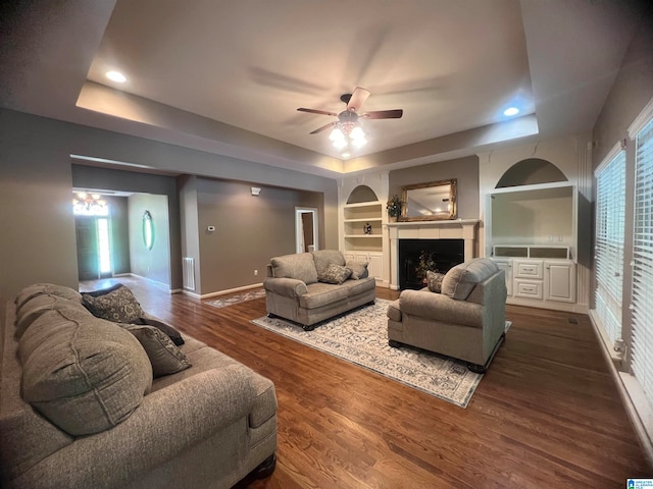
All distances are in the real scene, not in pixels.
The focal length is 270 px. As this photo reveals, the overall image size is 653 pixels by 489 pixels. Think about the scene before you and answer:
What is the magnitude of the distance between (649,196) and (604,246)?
167 centimetres

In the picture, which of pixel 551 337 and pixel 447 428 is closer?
pixel 447 428

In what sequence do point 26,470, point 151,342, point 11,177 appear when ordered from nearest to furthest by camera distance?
1. point 26,470
2. point 151,342
3. point 11,177

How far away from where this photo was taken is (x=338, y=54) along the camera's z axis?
2.48 meters

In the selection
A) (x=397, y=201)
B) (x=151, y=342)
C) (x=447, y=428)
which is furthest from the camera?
(x=397, y=201)

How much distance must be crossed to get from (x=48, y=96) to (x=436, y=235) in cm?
574

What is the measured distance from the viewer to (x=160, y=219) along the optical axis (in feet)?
21.1

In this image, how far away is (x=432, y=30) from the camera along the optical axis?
220 centimetres

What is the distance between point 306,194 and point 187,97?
448 cm

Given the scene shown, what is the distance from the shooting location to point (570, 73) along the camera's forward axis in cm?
240

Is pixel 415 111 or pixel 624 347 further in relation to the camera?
pixel 415 111

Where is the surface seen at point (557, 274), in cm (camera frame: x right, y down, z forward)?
(350, 46, 407)

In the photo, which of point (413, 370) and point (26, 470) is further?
point (413, 370)

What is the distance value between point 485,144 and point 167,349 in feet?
16.2

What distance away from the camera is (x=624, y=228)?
92.0 inches

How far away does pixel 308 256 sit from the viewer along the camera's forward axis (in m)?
4.49

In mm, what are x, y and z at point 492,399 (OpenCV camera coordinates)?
(1297, 1217, 2105)

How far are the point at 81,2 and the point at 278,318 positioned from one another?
3.64 meters

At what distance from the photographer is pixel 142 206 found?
7363mm

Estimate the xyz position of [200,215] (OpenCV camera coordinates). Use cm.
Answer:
(-255, -59, 545)

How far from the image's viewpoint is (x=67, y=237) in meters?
3.29

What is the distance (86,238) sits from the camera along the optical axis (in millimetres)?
7855

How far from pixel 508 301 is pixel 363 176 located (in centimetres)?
390
